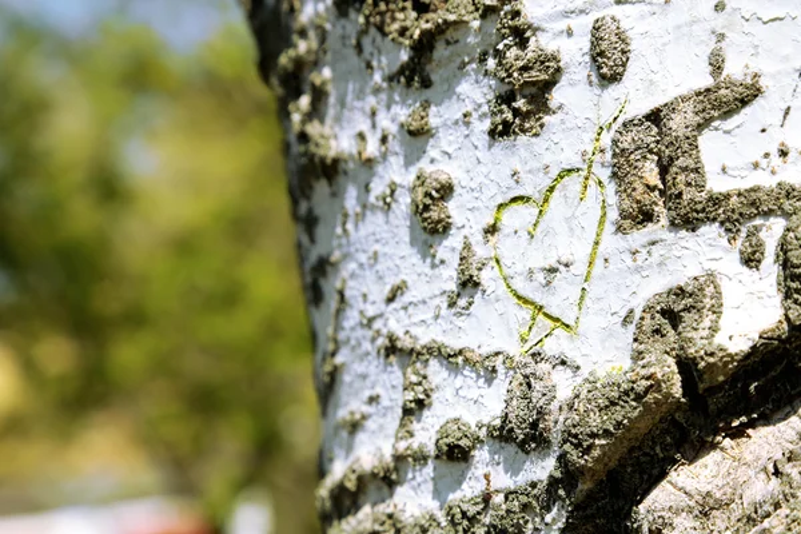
Prompt: Quick one: the point at (374, 413) nearer the lens than the point at (786, 56)? True or false?
Response: false

Prompt: Range to the carved heart?
Response: around 56.8 cm

Prompt: What's the distance between the gray bark patch at (610, 47) and the carved heart at (552, 250)?
Response: around 8.3 cm

